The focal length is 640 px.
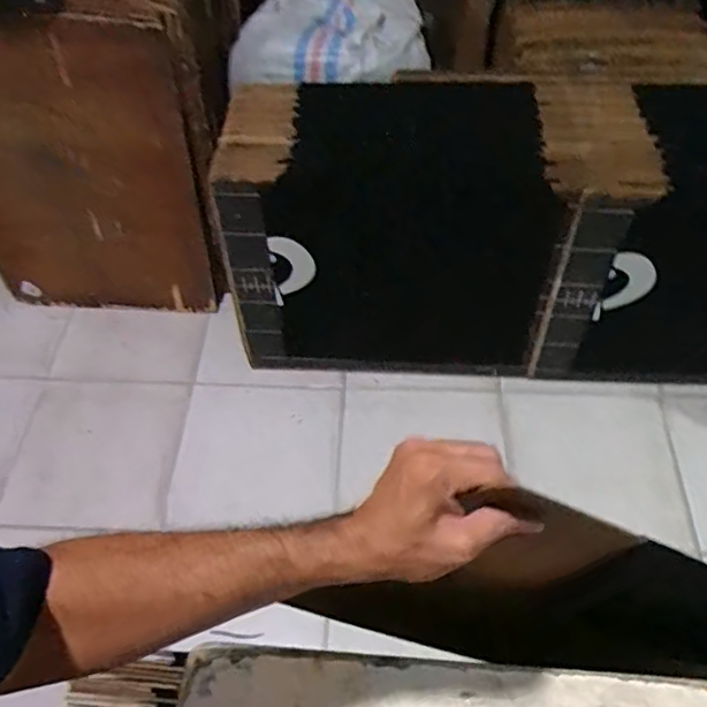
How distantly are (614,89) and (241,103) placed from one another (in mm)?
796

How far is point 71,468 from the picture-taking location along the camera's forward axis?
5.465 ft

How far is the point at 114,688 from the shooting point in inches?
29.66

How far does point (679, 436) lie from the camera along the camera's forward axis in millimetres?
1564

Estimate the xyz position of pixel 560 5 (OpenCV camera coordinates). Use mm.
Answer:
(519, -875, 1617)

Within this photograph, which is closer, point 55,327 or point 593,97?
point 593,97

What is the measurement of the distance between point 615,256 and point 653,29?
0.621 metres

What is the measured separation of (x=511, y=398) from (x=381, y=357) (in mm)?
356

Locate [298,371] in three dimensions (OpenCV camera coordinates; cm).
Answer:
(-14.6, 4.7, 171.4)

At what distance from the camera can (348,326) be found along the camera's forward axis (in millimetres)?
1652

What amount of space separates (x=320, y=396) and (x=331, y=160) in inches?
24.82

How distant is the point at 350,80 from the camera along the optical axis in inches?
56.84

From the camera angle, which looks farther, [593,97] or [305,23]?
[305,23]

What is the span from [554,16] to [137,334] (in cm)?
136.8

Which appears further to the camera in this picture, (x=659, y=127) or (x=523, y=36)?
(x=523, y=36)

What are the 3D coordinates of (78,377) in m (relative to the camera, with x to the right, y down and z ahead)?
(-0.732, 0.063, 1.716)

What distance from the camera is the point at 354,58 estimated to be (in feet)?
4.668

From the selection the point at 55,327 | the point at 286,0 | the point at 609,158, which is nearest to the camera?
the point at 609,158

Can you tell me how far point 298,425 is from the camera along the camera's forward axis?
5.547 ft

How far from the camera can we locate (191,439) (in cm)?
171.7

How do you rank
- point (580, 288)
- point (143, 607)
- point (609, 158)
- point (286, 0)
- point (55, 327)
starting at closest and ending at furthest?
point (143, 607)
point (609, 158)
point (580, 288)
point (286, 0)
point (55, 327)

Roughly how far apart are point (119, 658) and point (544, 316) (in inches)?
49.91

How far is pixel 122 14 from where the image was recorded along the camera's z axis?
50.91 inches
